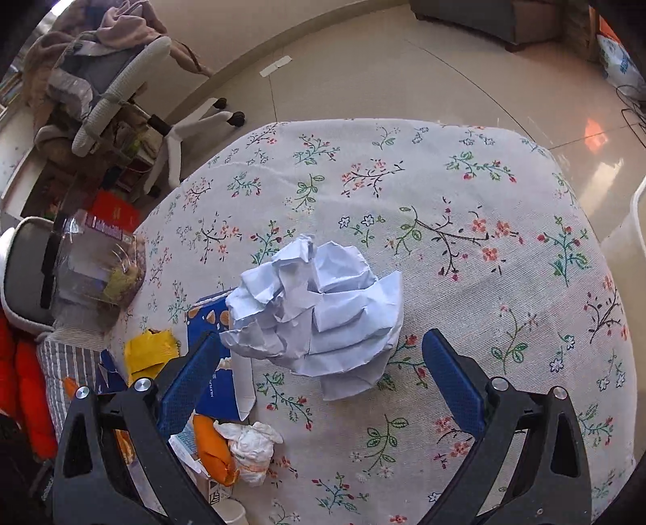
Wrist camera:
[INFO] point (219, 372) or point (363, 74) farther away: point (363, 74)
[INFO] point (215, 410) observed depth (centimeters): 15.3
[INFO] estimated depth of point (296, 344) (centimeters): 10.1
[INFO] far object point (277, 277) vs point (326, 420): point (326, 420)
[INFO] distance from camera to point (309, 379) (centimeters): 14.9
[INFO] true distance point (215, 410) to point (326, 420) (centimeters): 8.7
